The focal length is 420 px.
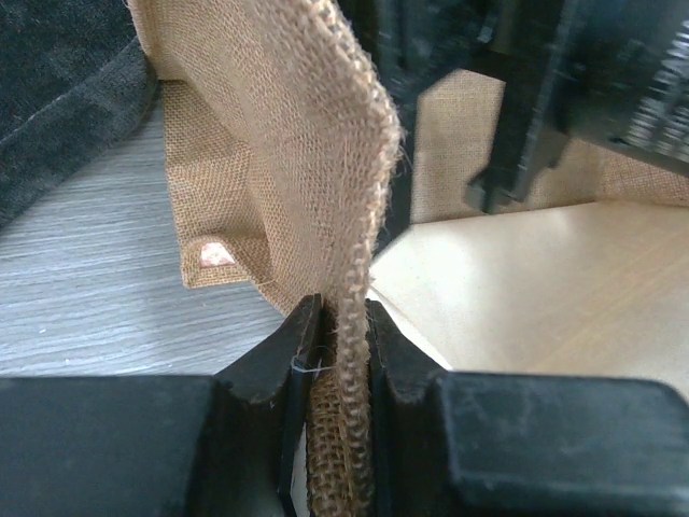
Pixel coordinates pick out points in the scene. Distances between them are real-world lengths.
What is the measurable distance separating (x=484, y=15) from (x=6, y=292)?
0.281 metres

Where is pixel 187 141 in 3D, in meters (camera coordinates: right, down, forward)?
(-0.095, -0.071, 0.253)

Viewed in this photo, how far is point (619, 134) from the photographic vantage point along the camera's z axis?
0.301 feet

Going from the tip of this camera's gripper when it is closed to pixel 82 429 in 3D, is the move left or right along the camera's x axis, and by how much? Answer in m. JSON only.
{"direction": "left", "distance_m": 0.018}

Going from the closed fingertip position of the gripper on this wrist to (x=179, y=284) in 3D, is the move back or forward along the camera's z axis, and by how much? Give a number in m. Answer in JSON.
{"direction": "forward", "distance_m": 0.115}

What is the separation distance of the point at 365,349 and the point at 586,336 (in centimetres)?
27.1

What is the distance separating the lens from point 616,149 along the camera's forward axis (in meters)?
0.096

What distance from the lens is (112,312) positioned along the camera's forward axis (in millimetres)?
254

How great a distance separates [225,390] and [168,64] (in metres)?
0.238

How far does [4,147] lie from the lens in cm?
20.0

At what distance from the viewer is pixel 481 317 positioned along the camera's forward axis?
28.6 cm

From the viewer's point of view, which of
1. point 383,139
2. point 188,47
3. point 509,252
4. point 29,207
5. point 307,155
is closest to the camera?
point 383,139

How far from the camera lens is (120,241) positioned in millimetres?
257

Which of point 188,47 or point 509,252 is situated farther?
point 509,252

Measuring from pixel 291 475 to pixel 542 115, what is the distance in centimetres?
8.9

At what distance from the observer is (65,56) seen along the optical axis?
0.188 metres

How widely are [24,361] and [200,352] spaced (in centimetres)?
9.8

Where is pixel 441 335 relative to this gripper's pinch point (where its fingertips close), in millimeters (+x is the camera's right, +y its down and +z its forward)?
(66, 33, 129)

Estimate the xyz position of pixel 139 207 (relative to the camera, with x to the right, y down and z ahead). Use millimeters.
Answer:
(-128, -33, 261)

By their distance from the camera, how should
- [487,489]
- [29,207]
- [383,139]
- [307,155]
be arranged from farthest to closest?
[29,207] → [307,155] → [383,139] → [487,489]

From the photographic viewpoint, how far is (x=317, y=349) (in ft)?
0.358

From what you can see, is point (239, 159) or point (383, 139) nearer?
point (383, 139)

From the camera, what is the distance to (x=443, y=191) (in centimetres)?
31.1

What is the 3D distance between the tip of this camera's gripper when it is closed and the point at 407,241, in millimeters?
148

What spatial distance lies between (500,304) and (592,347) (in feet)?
0.262

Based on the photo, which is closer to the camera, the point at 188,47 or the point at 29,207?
the point at 188,47

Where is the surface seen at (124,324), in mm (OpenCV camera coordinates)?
(-135, 39, 256)
